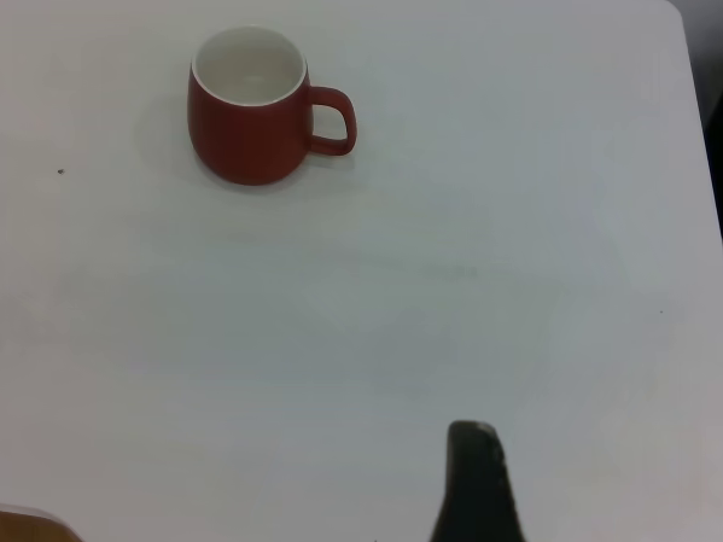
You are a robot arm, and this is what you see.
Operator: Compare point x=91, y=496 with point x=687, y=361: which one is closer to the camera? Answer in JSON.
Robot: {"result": "point x=91, y=496"}
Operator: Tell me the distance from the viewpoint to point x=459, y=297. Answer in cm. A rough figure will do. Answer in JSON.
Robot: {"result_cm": 53}
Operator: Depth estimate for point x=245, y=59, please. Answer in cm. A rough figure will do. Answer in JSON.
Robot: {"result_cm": 57}
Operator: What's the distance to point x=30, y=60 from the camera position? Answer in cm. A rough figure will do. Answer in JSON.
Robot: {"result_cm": 61}
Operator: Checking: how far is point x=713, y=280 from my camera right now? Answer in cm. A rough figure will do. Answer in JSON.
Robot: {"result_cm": 56}
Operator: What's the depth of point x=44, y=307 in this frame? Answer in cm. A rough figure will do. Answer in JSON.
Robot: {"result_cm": 50}
